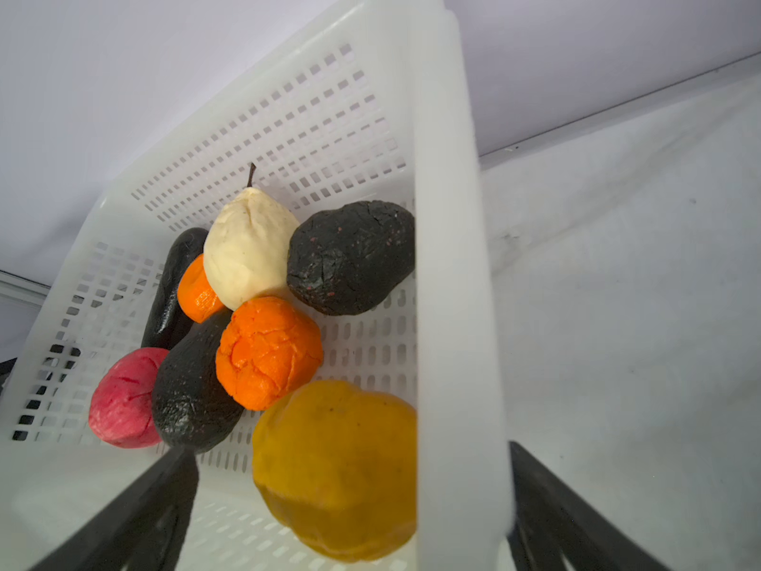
**Question:** How far are the pincers' tips from the food @ (271, 353)?
**Answer:** Around 9.3 cm, I'd say.

